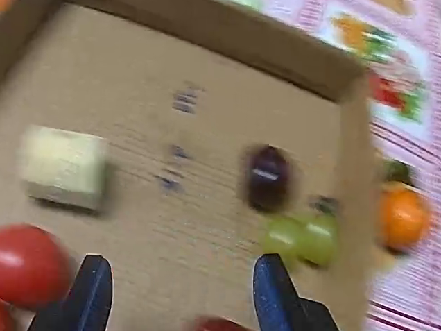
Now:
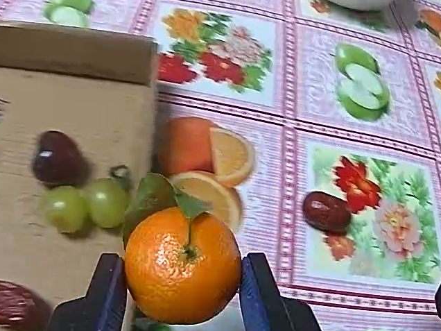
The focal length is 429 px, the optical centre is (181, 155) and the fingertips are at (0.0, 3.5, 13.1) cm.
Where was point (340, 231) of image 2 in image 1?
out of view
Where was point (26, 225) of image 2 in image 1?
[233, 248]
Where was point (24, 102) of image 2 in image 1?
[218, 93]
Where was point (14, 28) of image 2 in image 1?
[214, 3]
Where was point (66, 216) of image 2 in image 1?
[282, 248]
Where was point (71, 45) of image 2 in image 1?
[279, 42]
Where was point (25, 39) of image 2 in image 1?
[225, 19]
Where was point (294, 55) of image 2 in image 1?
out of view
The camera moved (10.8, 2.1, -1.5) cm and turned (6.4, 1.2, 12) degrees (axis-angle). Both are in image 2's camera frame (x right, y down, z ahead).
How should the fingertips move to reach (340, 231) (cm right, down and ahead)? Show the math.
Match in image 1: out of view, so can't triangulate
Depth by eye ≈ 23.7 cm
Right of the camera ≈ 9.3 cm
Down from the camera ≈ 4.5 cm
Offset = (right, down, depth) - fingertips = (9.3, 4.5, 23.7) - (0.0, 3.5, 13.1) = (9.3, 1.0, 10.6) cm
Between the fingers? no
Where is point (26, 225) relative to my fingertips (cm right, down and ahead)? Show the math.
Match in image 1: (233, 248)
Lens distortion: large, but it has little effect on this depth
With the camera's turn undone = (233, 248) rotated by (-6.4, -1.2, -12) degrees = (249, 286)
Shift in x = 249 - 26 = 223 px
Pixels from centre = 249 - 181 = 68 px
Depth = (focal length * move right - pixels from centre * move ahead) / shift = (429 * 10.8 - 68 * (-1.5)) / 223 = (4633.2 - (-102)) / 223 = 4735.2 / 223 = 21.2 cm
Right of the camera ≈ -8.1 cm
Down from the camera ≈ 3.6 cm
Offset = (right, down, depth) - fingertips = (-8.1, 3.6, 21.2) - (0.0, 3.5, 13.1) = (-8.1, 0.1, 8.1) cm
Between the fingers? no
